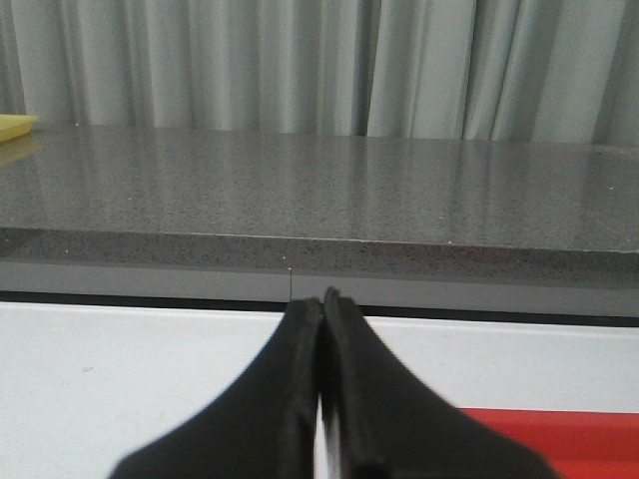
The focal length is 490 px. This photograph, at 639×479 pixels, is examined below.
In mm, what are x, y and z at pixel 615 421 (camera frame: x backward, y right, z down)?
(-382, 229, 159)

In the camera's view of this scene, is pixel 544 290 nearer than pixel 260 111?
Yes

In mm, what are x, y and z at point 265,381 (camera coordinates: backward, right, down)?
(-81, -9, 27)

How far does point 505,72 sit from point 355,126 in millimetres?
347

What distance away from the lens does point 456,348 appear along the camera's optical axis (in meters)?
0.52

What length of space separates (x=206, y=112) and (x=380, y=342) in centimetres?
112.5

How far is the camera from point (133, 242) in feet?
1.82

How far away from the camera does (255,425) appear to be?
6.8cm

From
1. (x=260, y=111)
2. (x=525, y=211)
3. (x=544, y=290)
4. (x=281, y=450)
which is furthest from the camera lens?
(x=260, y=111)

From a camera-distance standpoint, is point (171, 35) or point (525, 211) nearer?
point (525, 211)

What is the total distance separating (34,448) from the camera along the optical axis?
0.38 metres

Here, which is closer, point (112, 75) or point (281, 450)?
point (281, 450)

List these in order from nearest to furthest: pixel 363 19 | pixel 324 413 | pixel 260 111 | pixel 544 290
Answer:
pixel 324 413 < pixel 544 290 < pixel 363 19 < pixel 260 111

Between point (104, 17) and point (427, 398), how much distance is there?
1.20 m

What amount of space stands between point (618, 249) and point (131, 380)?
1.689 ft

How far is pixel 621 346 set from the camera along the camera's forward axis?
529 millimetres

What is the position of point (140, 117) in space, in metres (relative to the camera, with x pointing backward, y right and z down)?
(-1.169, -0.428, -0.238)

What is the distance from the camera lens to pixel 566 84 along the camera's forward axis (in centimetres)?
112.7

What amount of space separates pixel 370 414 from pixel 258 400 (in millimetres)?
17

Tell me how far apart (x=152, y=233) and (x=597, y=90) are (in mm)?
1019

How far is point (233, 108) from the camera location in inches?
44.36

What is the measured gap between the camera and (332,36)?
109.3 cm

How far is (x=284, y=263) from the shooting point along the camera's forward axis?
1.824ft
